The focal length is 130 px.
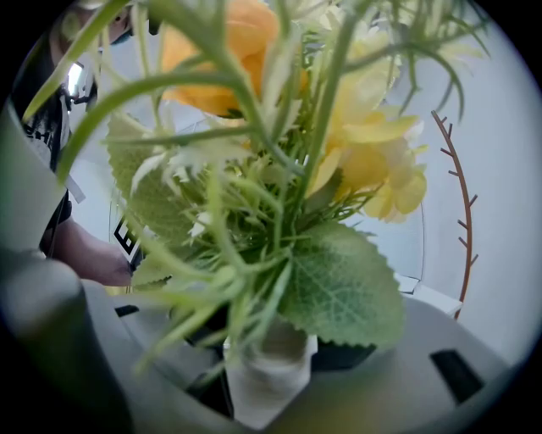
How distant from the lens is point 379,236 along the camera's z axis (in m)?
0.786
